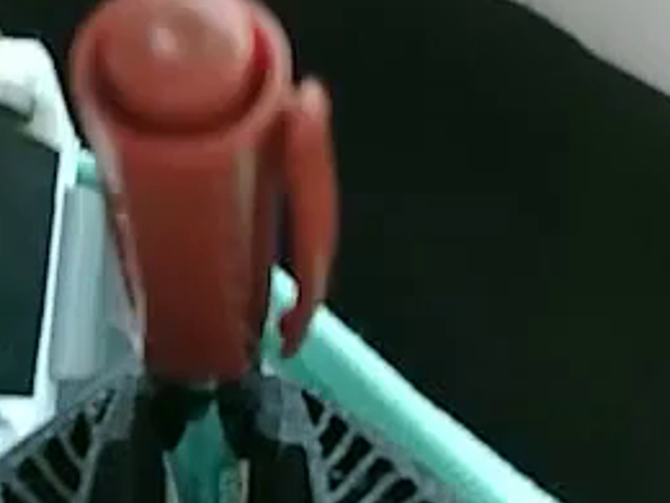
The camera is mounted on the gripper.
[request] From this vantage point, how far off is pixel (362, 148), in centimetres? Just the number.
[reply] 43.3
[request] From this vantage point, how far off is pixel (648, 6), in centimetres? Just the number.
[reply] 44.0
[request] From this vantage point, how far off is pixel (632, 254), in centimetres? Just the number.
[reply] 40.9
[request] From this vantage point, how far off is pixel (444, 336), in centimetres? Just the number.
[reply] 38.6
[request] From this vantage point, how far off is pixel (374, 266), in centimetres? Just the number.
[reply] 40.1
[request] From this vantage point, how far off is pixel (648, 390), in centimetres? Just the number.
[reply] 37.8
